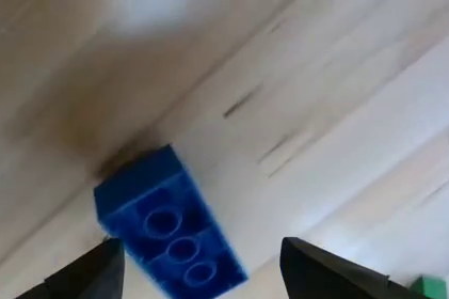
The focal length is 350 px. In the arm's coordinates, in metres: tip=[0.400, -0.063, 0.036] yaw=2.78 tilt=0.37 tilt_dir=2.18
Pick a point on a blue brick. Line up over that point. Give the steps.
Blue brick: pixel (170, 229)
Spot straight below the gripper: (192, 225)
Gap right in the picture ≈ -0.008 m
Gap up in the picture ≈ 0.000 m
Picture right, in the arm's axes = (cos(yaw), sin(yaw)) = (cos(2.78), sin(2.78)) = (-0.935, 0.354)
Picture up, in the arm's axes = (-sin(yaw), cos(yaw)) = (-0.354, -0.935)
Move = gap right × picture right + gap up × picture up = -0.008 × (-0.935, 0.354) + 0.000 × (-0.354, -0.935) = (0.007, -0.003) m
New position = tip + move = (0.400, -0.063) + (0.007, -0.003) = (0.407, -0.066) m
Distance to move = √(0.007² + (-0.003)²) = 0.008 m
Already lined up (within 0.02 m)? 0.008 < 0.02, so yes
